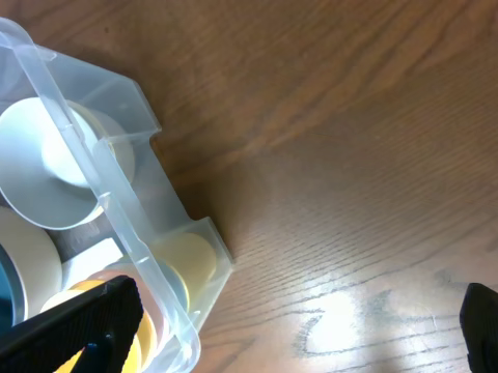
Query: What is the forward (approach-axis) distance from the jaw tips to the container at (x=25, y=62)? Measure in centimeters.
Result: approximately 15.3 centimeters
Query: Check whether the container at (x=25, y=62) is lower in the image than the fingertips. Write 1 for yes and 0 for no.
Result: 0
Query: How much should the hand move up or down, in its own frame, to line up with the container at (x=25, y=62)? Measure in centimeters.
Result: 5.4 centimeters up
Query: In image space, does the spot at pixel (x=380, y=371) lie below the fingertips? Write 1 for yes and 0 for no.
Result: 1
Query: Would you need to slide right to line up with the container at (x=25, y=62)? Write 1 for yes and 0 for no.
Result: 0
